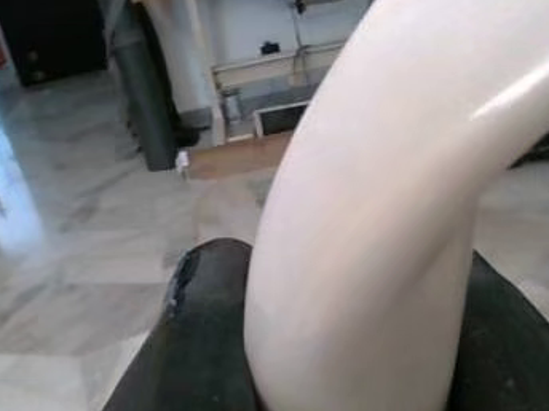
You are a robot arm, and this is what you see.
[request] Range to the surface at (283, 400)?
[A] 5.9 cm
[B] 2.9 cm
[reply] [A]
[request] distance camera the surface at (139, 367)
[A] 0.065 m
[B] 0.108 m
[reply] [A]
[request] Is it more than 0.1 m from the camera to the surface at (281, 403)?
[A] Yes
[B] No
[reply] [B]
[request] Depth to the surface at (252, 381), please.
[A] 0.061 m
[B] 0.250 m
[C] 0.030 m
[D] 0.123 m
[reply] [A]
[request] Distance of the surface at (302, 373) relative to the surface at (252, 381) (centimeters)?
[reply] 0.6 cm
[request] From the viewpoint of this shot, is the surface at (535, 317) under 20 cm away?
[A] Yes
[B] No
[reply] [A]
